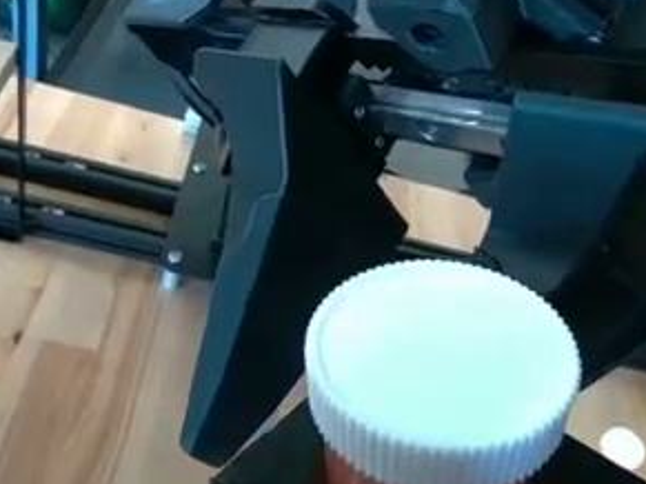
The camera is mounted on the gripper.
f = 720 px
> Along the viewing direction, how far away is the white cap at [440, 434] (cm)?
6.9 cm
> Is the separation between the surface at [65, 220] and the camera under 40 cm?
no
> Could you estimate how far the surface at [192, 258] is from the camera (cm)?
51.5 cm
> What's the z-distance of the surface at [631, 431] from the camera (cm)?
51.7 cm
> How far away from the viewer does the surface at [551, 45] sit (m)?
0.157 m
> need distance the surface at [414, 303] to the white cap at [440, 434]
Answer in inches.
0.7 in
